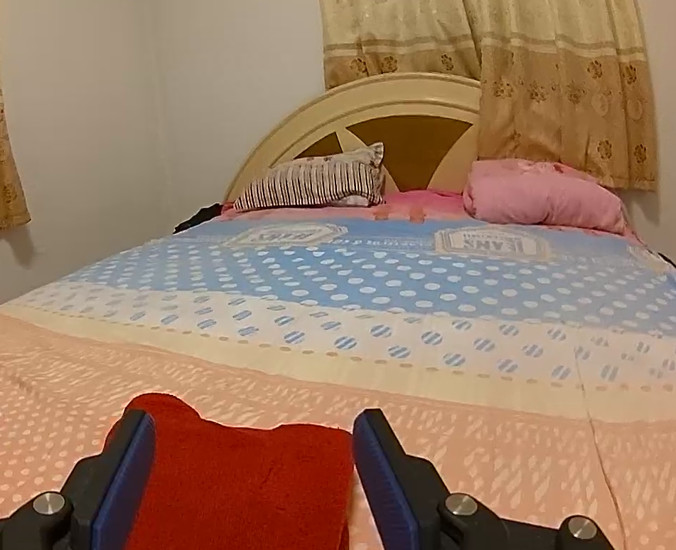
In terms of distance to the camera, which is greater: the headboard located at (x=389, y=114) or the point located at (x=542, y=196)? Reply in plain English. The headboard lies farther out.
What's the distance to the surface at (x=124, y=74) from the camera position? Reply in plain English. Estimated at 2.00 metres.
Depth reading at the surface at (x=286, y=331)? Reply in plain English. 0.62 metres from the camera.
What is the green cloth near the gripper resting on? The cloth is red; it's on the bed.
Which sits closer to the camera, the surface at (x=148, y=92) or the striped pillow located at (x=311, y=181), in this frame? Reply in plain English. The striped pillow located at (x=311, y=181) is closest.
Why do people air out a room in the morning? Opening the windows lets out stale, humid air and brings in fresh air.
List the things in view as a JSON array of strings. ["bed", "headboard", "bedspread", "striped pillow", "pink pillow", "curtains", "red cloth", "gripper fingers", "wall"]
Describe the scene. A bedroom with plain pale walls holds a large bed with an arched headboard and a patterned bedspread. Two pillows lie at the head of the bed, beneath patterned curtains. In the foreground, a red cloth lies between the two dark gripper fingers.
